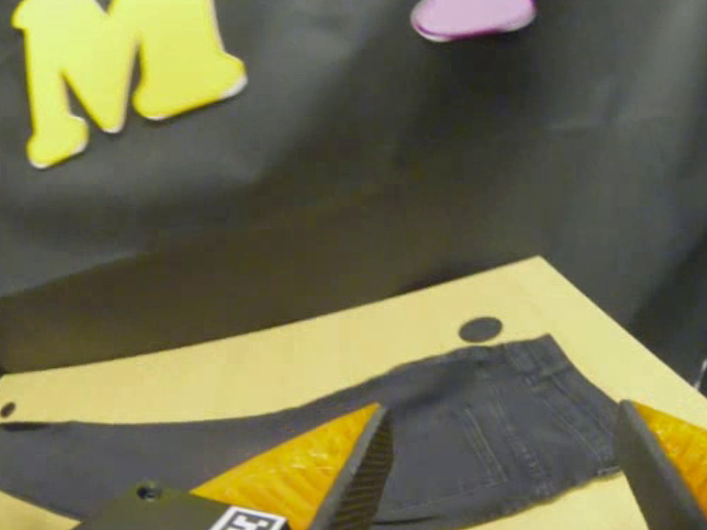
Can the camera see the jeans right now?

yep

From this vantage point, how far off is the point at x=165, y=193? Roughly is fine.

~53 cm

